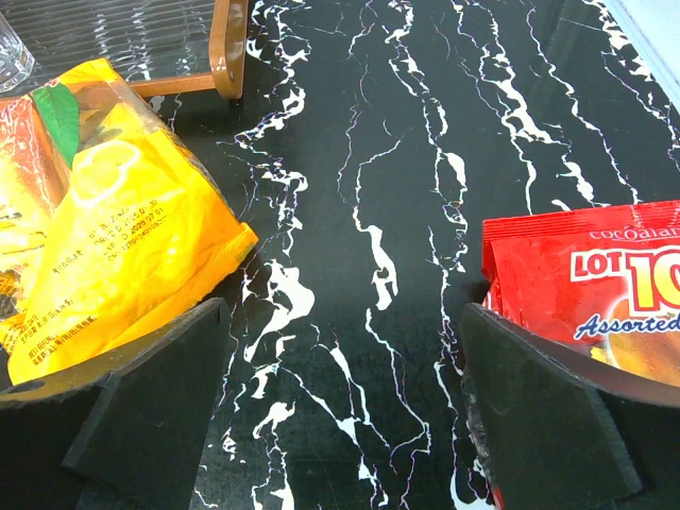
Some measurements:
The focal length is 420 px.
* **the red bag near x=587, y=278 side relative to gripper (left/right):** Right
* **claw tip to the yellow bag near x=142, y=236 distance:** 9.6cm
